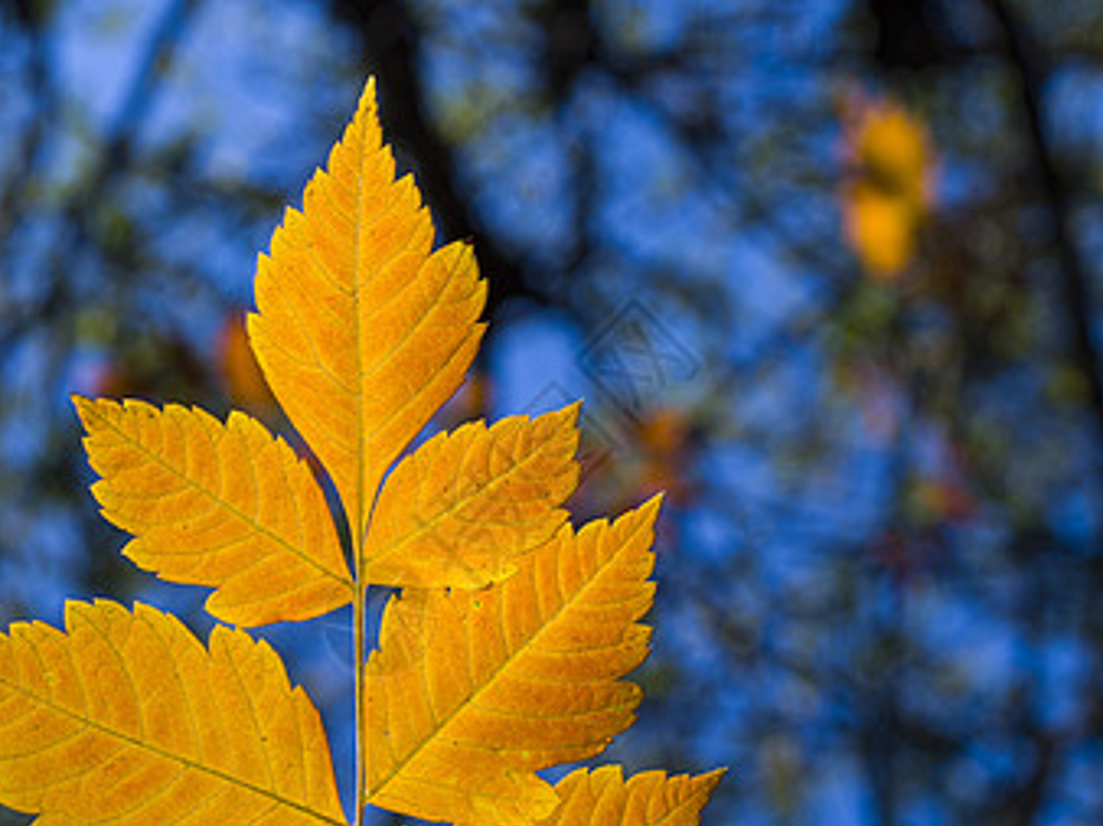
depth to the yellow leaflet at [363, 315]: 202mm.
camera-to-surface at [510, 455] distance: 202mm.
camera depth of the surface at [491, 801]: 202mm.
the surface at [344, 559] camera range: 206mm.
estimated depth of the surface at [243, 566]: 203mm.
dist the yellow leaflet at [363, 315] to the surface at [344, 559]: 29mm.
